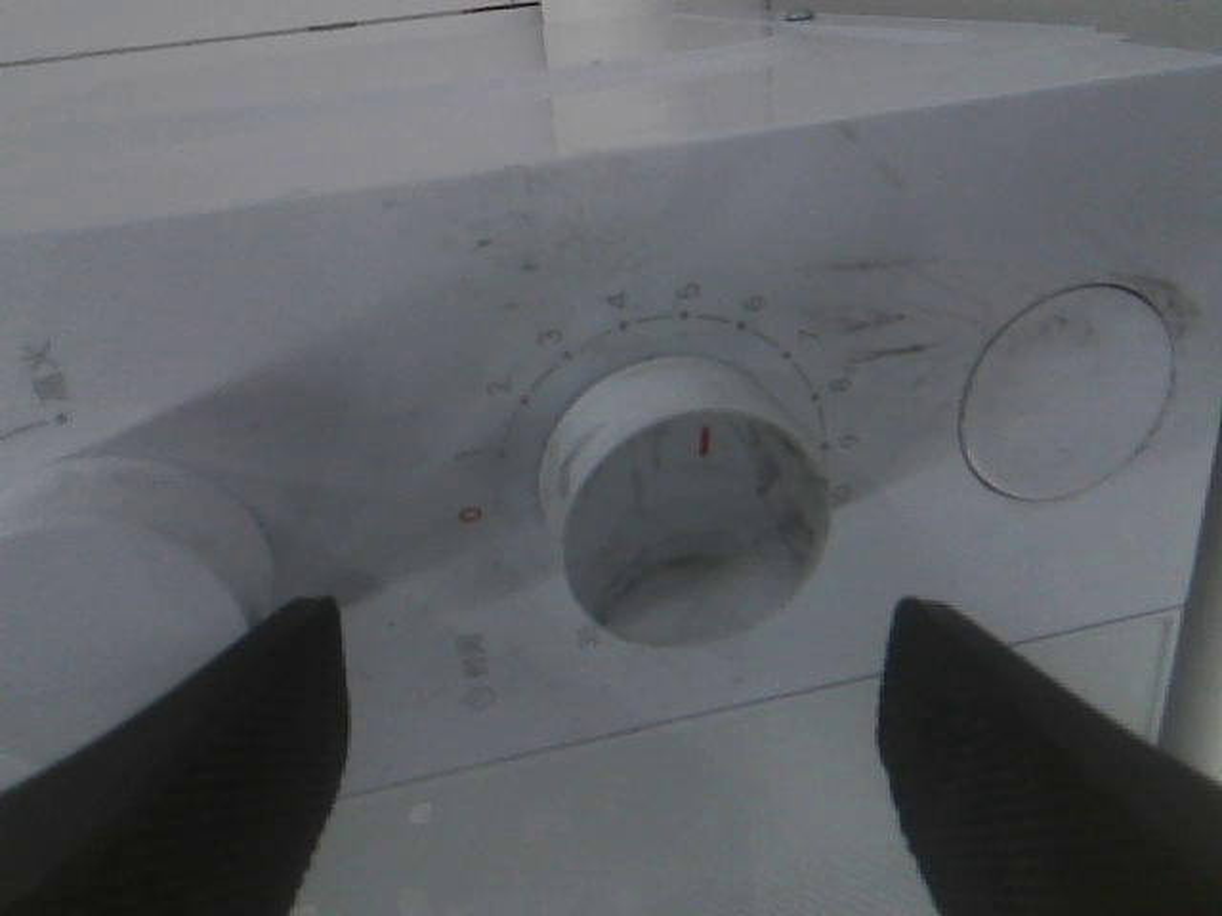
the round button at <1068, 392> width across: 4 cm
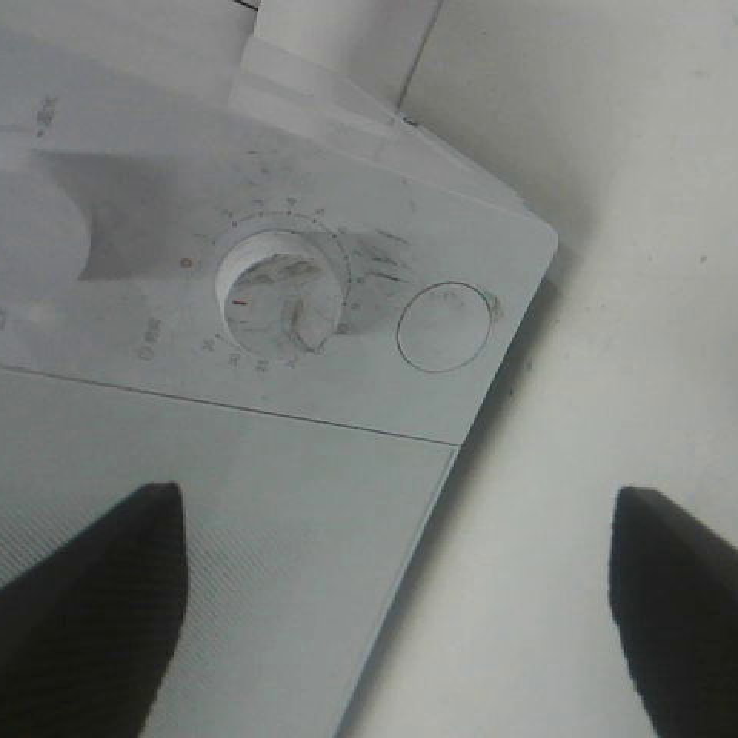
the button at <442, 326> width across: 3 cm
